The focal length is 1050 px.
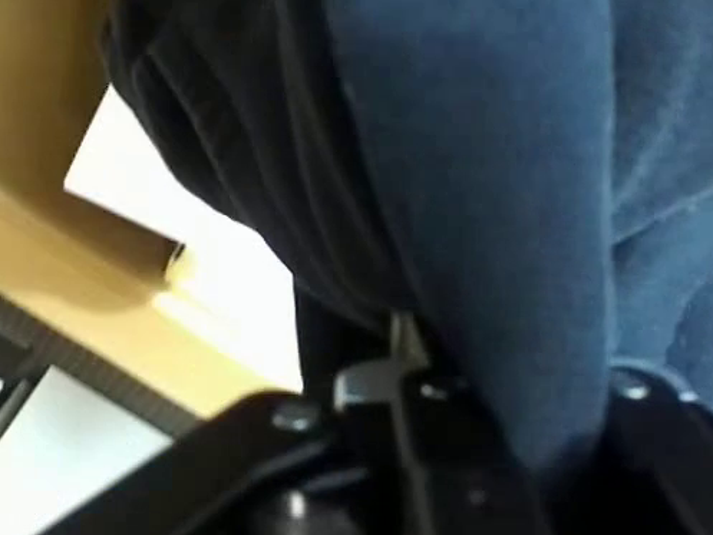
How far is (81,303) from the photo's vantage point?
0.777 m

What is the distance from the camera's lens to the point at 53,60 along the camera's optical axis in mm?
823

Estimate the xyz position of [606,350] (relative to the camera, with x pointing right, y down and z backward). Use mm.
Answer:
(30, 10, -129)

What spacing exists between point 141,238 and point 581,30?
675mm

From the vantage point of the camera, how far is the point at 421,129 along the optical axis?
4.80 inches

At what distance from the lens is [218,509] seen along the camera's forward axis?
104 millimetres

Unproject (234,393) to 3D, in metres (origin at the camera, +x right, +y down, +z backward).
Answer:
(-0.094, 0.097, -0.805)

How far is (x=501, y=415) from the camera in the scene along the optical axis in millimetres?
127

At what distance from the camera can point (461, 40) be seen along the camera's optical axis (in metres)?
0.119

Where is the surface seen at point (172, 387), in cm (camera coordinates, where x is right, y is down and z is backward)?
(-14.5, 9.5, -82.2)

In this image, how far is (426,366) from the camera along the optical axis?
136 millimetres

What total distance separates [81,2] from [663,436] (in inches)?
32.94

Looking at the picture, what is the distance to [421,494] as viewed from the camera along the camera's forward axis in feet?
0.330

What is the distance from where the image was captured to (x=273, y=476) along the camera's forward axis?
11.2cm
